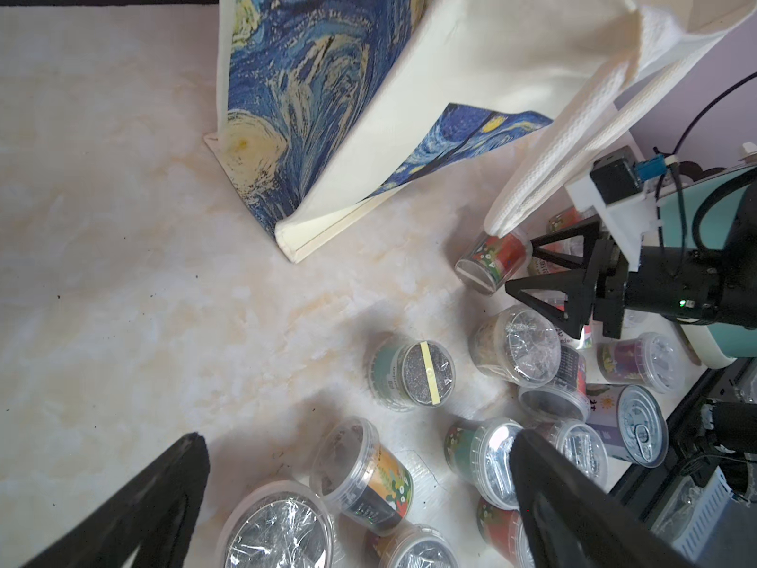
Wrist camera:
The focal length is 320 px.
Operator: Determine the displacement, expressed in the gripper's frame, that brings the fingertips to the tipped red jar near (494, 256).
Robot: Right by 0.158 metres, down by 0.058 metres, forward by 0.266 metres
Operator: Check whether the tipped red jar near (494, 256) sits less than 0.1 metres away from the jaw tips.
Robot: No
